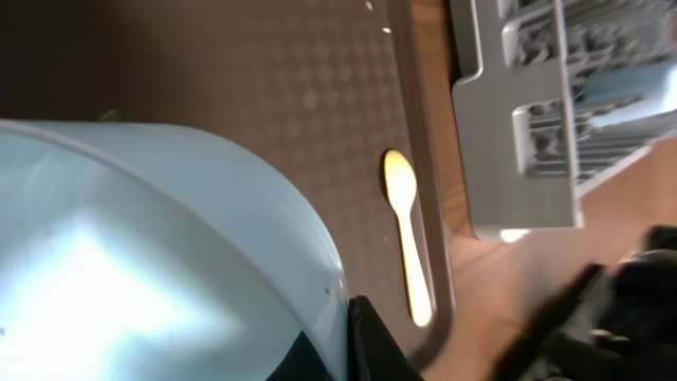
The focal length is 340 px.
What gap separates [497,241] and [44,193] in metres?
0.370

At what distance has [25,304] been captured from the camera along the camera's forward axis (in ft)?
0.337

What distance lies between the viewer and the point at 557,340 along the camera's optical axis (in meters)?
0.424

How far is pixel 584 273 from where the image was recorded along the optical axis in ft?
1.744

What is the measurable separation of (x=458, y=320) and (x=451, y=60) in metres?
0.265

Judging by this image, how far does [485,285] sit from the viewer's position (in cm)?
38.2

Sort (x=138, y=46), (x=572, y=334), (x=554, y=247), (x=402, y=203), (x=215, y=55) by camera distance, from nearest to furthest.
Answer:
1. (x=138, y=46)
2. (x=215, y=55)
3. (x=402, y=203)
4. (x=572, y=334)
5. (x=554, y=247)

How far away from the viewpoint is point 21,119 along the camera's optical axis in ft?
0.533

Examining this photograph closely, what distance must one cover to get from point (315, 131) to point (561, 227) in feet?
0.738

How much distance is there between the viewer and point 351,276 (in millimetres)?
276

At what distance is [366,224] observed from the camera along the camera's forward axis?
0.930 feet

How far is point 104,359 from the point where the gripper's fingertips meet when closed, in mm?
83

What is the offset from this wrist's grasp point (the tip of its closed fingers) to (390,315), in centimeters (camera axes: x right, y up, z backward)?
(4.5, -7.6, -20.6)

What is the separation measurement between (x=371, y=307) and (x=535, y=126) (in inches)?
10.93

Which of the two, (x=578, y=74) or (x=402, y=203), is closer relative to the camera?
(x=402, y=203)

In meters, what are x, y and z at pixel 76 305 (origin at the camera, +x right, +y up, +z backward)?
(-0.085, -0.037, -0.109)

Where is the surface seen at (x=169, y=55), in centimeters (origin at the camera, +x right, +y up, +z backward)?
(-9.9, 7.9, -19.8)

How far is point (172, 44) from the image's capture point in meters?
0.199

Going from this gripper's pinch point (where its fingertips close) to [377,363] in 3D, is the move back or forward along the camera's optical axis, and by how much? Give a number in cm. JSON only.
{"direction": "back", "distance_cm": 3.7}

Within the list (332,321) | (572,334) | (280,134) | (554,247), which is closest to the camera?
(332,321)

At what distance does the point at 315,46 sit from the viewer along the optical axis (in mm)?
253

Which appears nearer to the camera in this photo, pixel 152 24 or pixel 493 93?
pixel 152 24

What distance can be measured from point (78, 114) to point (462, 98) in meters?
0.302

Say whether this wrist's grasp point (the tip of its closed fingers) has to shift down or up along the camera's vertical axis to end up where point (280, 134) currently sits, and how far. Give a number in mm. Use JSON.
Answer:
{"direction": "up", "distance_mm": 73}

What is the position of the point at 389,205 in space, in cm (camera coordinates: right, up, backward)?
(4.3, -1.3, -29.8)

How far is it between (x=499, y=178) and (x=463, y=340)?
17.5 centimetres

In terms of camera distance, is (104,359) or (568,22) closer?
(104,359)
